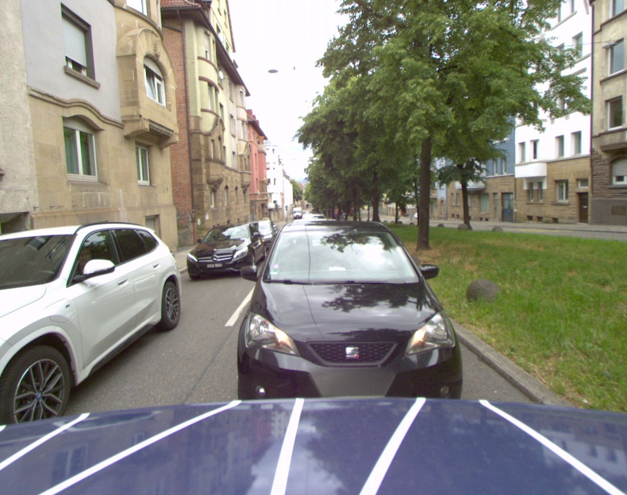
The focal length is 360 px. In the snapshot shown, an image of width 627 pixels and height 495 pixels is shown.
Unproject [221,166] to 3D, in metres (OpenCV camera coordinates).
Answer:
(-6.44, -5.58, 23.89)

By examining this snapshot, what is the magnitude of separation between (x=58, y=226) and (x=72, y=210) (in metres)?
0.86

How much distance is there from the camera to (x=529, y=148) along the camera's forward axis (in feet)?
92.7

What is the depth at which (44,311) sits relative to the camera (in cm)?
289

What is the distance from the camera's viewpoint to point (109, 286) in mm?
3810

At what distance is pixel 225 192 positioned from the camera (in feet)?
90.2

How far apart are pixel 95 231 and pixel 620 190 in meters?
27.3

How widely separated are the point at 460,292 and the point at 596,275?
2695 millimetres

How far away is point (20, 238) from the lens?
26.8 ft

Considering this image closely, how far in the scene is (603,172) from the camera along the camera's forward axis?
22.7m

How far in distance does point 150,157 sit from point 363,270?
1394 centimetres

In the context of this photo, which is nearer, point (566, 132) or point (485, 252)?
point (485, 252)

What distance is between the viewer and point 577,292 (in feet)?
18.7

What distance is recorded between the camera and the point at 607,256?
845 cm

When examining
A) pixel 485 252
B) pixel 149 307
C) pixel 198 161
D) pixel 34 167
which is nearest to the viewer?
pixel 149 307

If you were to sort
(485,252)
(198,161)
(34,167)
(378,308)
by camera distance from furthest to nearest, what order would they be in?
(198,161), (485,252), (34,167), (378,308)

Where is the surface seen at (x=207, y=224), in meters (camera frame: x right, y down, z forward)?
(-6.85, -1.50, 22.50)

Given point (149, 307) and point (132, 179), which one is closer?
point (149, 307)

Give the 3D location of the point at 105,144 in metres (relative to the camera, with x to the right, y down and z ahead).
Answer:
(-6.93, -3.41, 11.35)

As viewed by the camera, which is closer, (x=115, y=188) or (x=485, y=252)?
(x=485, y=252)

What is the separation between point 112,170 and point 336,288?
11.3m

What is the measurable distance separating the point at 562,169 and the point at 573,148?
5.52ft

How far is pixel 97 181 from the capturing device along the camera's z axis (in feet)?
37.2
